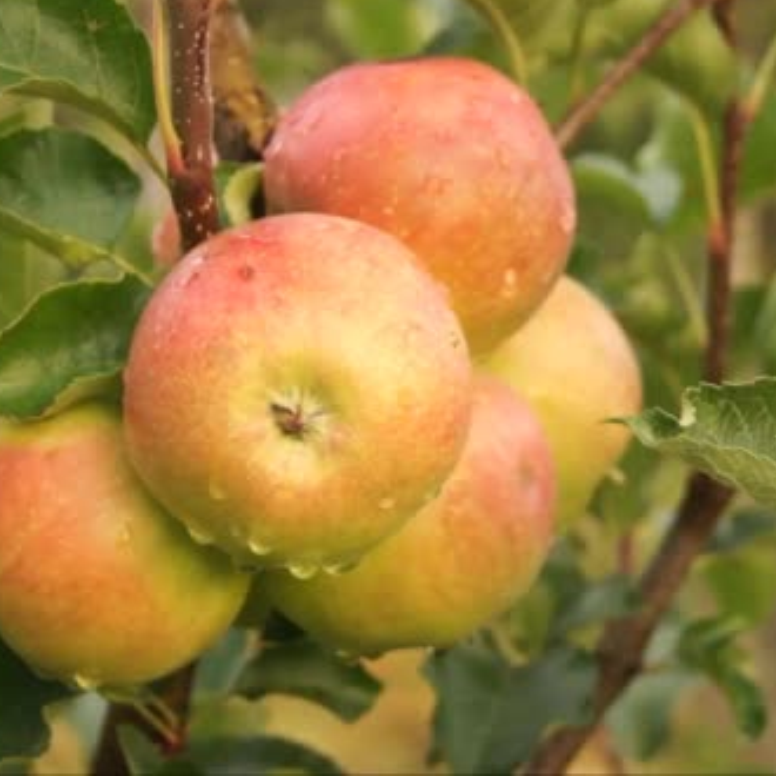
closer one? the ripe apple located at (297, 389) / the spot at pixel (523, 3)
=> the ripe apple located at (297, 389)
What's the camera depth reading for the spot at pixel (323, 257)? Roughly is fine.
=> Looks like 25 inches.
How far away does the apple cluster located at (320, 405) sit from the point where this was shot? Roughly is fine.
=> 24 inches from the camera.
